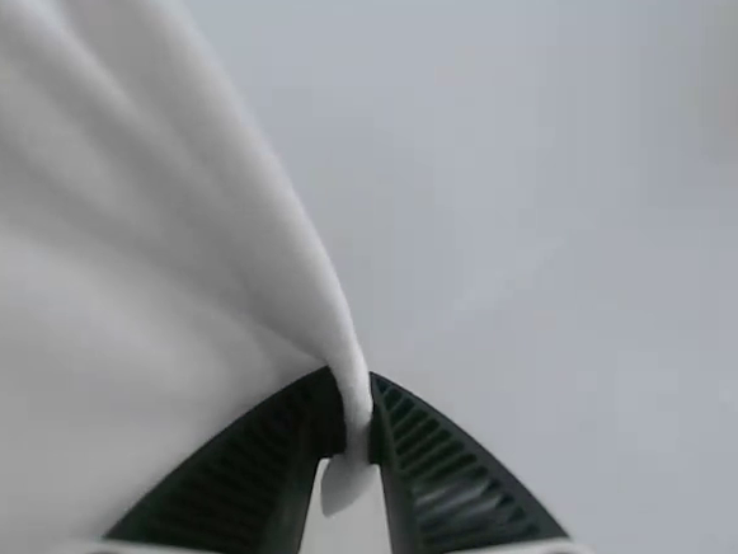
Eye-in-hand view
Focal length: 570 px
Need the closer of the point at (564, 436) and the point at (165, 533) to the camera. Return JSON.
Answer:
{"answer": "point at (165, 533)"}
Is the point at (656, 474) at less than 800mm from the camera? Return JSON.
Answer:
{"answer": true}
Tell me the distance from the viewpoint to the point at (689, 499). Report lengths in millimetres. Return JSON.
Answer:
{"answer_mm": 323}
